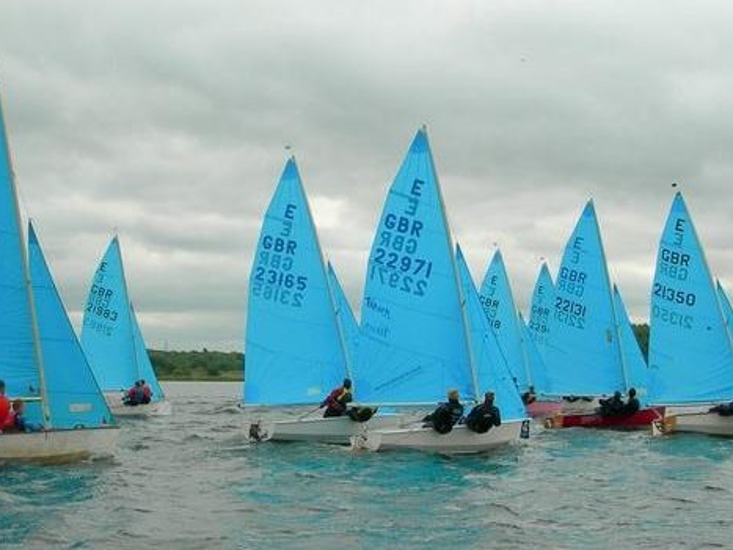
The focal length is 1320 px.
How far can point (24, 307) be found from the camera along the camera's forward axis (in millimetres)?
22696

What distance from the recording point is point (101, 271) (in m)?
45.1

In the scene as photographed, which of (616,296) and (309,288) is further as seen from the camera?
(616,296)

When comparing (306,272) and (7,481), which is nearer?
(7,481)

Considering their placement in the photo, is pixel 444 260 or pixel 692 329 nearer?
pixel 444 260

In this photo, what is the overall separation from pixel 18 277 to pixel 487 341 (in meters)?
9.89

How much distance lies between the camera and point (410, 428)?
25.8m

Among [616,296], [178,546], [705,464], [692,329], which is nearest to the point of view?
[178,546]

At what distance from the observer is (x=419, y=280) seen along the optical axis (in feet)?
88.7

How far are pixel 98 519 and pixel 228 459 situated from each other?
8.98 m

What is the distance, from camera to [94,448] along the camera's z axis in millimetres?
22530

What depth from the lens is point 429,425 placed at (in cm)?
2543

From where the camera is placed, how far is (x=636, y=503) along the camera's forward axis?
20298 mm

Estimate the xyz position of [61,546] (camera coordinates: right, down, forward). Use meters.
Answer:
(-3.52, 3.13, 15.12)

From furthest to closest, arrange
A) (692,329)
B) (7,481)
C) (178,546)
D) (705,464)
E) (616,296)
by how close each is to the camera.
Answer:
(616,296), (692,329), (705,464), (7,481), (178,546)

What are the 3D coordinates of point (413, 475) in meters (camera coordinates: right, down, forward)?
(0.80, 3.41, 22.58)

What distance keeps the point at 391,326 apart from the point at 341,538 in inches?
435

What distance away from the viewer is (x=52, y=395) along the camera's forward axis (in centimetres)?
2258

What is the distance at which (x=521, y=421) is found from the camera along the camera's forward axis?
26597 millimetres

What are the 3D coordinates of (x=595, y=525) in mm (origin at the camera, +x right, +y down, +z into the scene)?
(3065, 3355, 17895)

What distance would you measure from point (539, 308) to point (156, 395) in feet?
44.9

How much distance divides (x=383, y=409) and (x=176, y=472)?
36.8ft

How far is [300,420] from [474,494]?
27.3 feet
